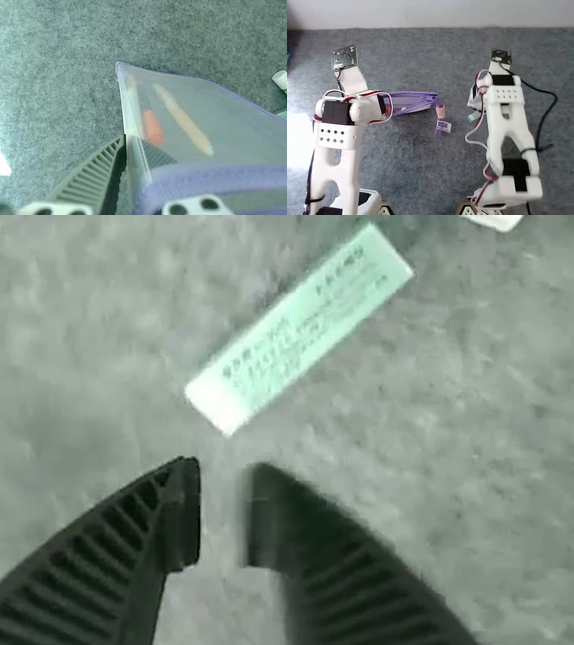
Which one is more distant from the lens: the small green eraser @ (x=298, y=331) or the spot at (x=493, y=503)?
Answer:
Probably the spot at (x=493, y=503).
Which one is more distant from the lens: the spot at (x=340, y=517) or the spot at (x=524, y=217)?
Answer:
Probably the spot at (x=524, y=217).
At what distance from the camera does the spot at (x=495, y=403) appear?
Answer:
It's roughly 18.2 cm from the lens.
